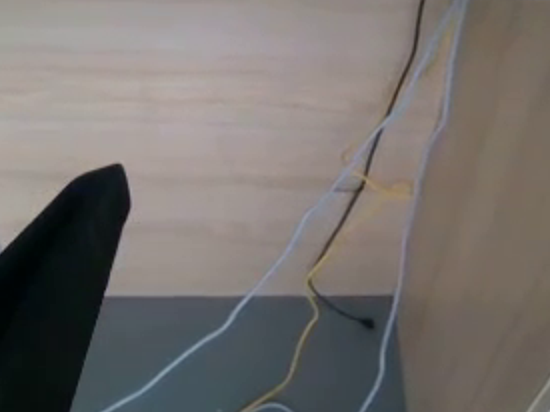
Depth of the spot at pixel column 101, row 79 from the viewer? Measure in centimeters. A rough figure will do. The spot at pixel column 101, row 79 sits about 97 cm away.
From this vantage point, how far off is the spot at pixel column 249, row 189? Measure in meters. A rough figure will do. Approximately 1.12 m.
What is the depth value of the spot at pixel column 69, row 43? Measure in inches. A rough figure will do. 36 in.
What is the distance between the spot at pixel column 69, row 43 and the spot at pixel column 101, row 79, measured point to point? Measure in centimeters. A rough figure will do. Around 7 cm.
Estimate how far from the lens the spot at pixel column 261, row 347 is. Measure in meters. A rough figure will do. Depth: 1.27 m.
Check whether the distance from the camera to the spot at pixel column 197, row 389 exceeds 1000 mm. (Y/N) Y.
